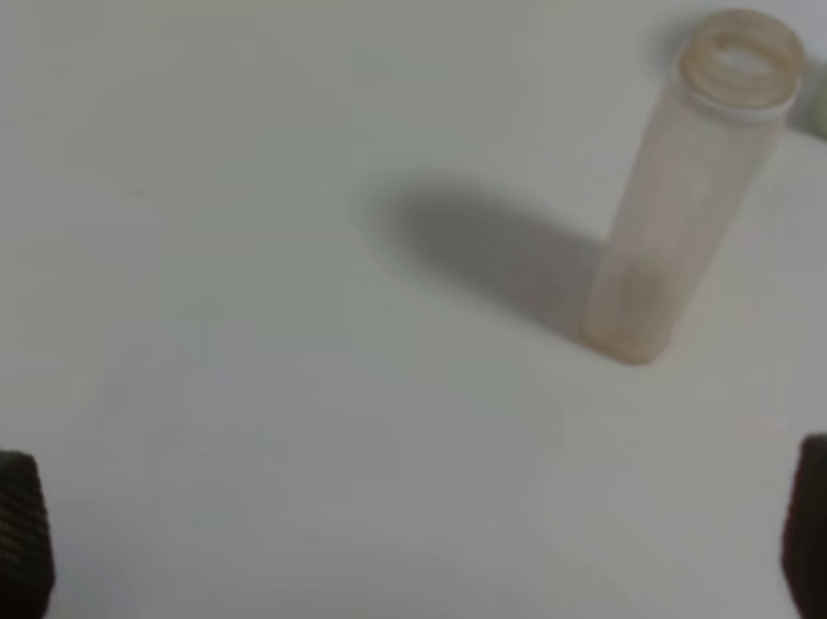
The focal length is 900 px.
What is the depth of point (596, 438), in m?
0.353
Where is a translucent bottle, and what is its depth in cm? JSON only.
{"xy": [716, 123], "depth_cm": 27.6}
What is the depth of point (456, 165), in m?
0.449
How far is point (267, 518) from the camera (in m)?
0.333
